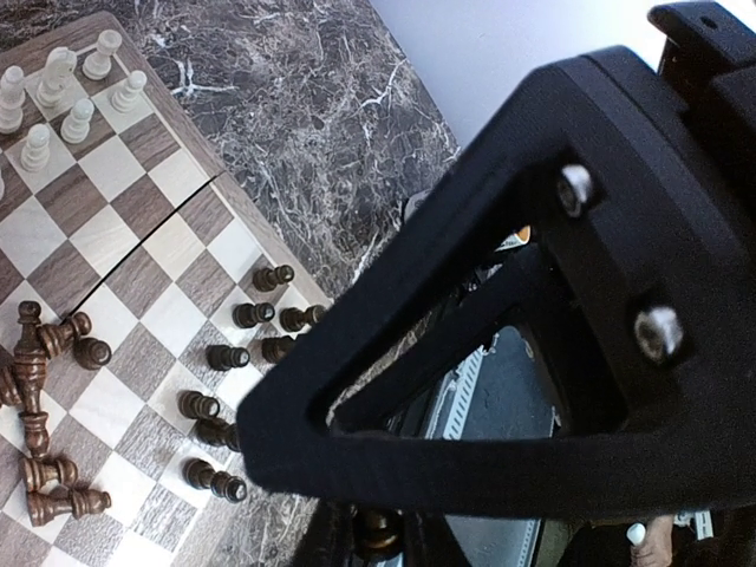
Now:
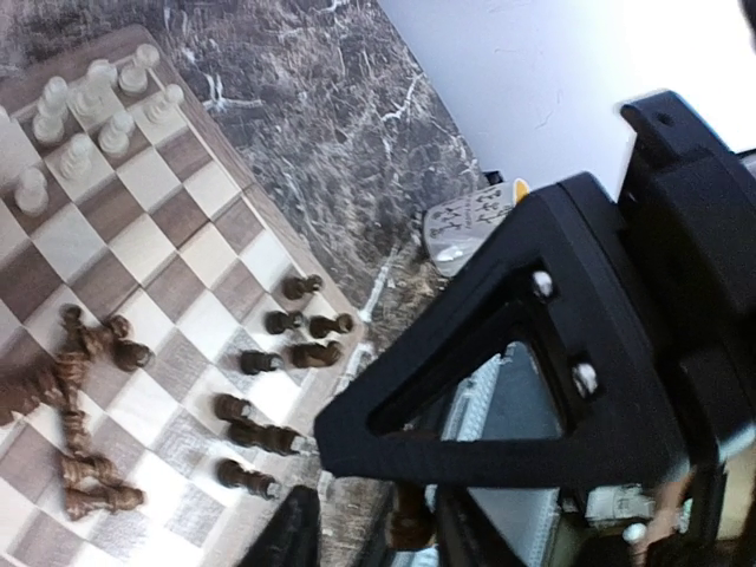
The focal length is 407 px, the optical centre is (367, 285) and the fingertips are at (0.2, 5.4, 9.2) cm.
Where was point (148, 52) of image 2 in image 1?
[111, 38]
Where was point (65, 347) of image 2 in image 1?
[25, 346]
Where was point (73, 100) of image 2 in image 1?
[35, 90]
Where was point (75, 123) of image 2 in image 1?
[36, 113]
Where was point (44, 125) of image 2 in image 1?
[4, 116]
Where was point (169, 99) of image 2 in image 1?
[133, 86]
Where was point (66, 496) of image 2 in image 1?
[31, 500]
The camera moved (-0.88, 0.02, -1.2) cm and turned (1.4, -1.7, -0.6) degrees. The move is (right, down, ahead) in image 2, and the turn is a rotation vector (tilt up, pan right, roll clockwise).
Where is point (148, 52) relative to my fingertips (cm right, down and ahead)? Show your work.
Match in image 1: (111, 38)
Lens distortion: too large to triangulate
Estimated depth ~ 17.9 cm
Right of the camera ~ -12.3 cm
Down from the camera ~ -13.1 cm
From the fingertips = (right, down, depth) - fingertips = (-12.3, -13.1, 17.9) - (0.2, 5.4, 9.2) = (-12.5, -18.5, 8.7) cm
Would closing now pinch that exact spot? no
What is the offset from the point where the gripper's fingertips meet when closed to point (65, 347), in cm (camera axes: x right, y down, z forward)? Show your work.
Match in image 1: (25, 346)
Lens distortion: too large to triangulate
Estimated depth ~ 14.4 cm
Right of the camera ~ -13.4 cm
Down from the camera ~ 2.8 cm
From the fingertips = (right, down, depth) - fingertips = (-13.4, 2.8, 14.4) - (0.2, 5.4, 9.2) = (-13.6, -2.6, 5.2) cm
Would closing now pinch that exact spot? no
